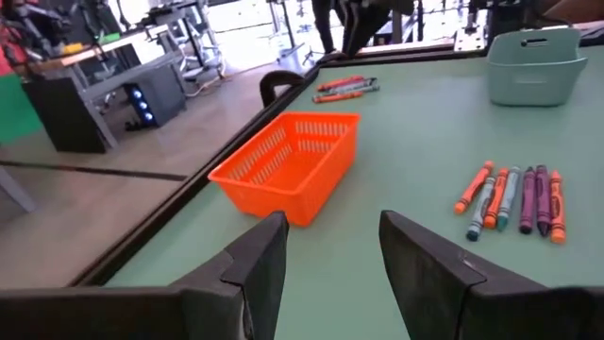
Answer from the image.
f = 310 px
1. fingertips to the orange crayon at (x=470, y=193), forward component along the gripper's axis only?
161 millimetres
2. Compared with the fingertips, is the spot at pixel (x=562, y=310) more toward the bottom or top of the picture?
bottom
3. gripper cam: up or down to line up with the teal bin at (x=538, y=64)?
up
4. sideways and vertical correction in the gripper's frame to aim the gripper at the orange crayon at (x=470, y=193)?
142 millimetres right and 58 millimetres down
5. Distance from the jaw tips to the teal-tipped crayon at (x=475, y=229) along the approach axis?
120 millimetres
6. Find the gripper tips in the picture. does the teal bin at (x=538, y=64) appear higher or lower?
higher
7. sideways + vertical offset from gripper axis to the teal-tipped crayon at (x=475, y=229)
128 millimetres right and 72 millimetres down
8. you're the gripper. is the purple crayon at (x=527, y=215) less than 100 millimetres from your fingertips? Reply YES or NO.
NO
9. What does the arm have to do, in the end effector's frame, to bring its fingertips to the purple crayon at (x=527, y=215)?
171 millimetres right, 62 millimetres down and 124 millimetres forward
